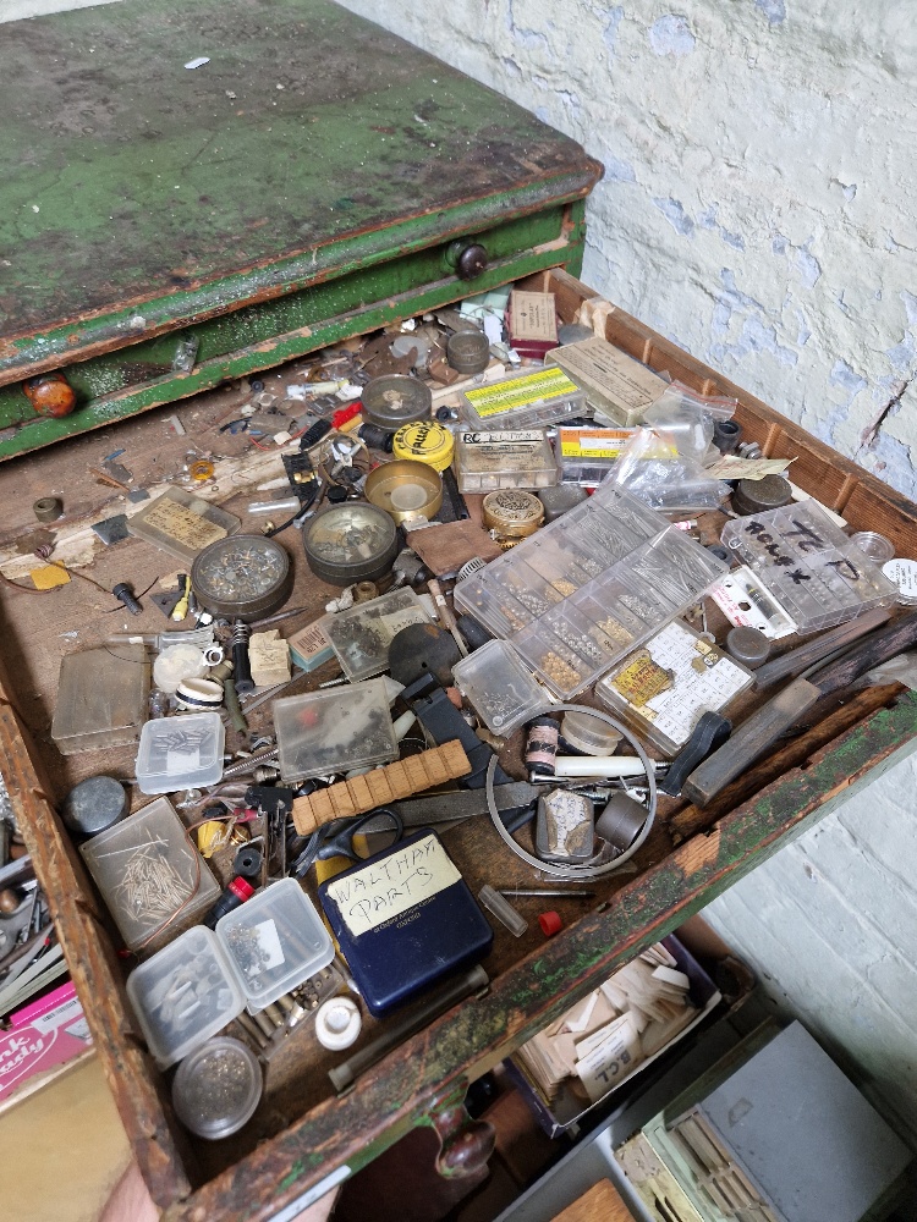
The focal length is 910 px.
How far from the camera would you say the plastic compartment organiser box at (589, 587) is (centimetres)? No need to be exact. 62
How far from the camera would you say the round metal tin at (242, 577) is (centimetres)? No need to be exact. 62
How far from the camera would you say the wooden block with slots is (centimetres)? No need to be exact. 52
How far from the camera would you say the plastic bag of parts at (665, 475) is (centimetres)? No need to be exact. 68
How far from the camera would you say the label reading waltham parts at (393, 885) is (centimetres)? No need to be exact. 49
How far from the camera would you say the point at (171, 604) is (centimetres)? No need to be exact. 61
